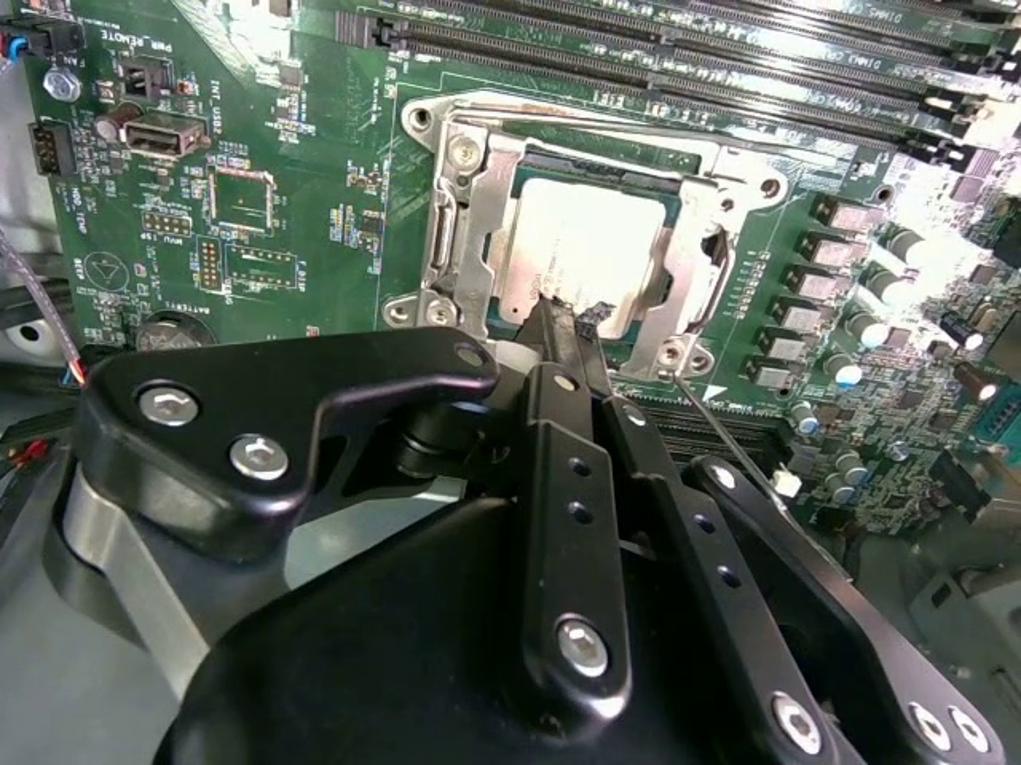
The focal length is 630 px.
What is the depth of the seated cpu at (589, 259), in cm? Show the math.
Actual span ≈ 4.3 cm
Endpoints: (496, 245), (652, 269)
Apparent span = sqrt((652 - 496)^2 + (269 - 245)^2) = 158 px
Depth = focal length * actual span / apparent span = 630 * 4.3 / 158 = 17.1 cm
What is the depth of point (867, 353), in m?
0.197
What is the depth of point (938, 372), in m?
0.202
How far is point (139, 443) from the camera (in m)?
0.068
